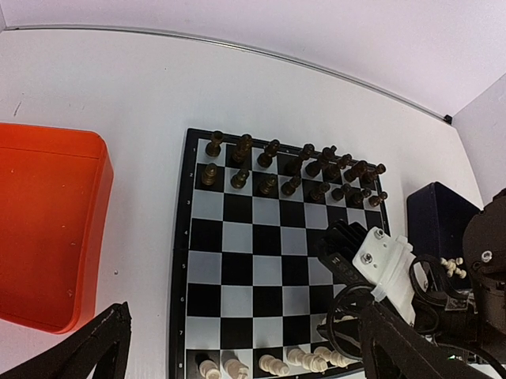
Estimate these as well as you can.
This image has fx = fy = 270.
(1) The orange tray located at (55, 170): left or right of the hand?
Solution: Left.
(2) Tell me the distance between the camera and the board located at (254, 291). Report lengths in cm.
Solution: Around 24.9 centimeters.
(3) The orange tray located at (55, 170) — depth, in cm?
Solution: Around 24.9 centimeters.
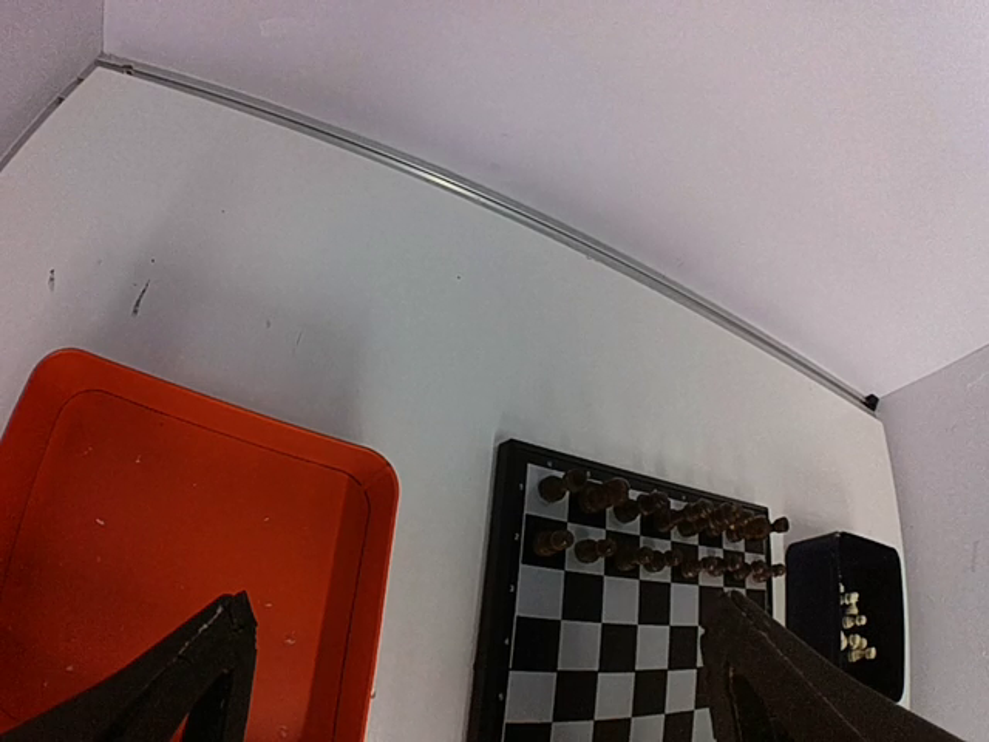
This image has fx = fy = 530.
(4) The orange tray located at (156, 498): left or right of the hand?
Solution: Left.
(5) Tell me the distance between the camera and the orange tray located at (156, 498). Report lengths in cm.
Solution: Around 22.9 centimeters.
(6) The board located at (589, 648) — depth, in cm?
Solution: Around 28.7 centimeters.
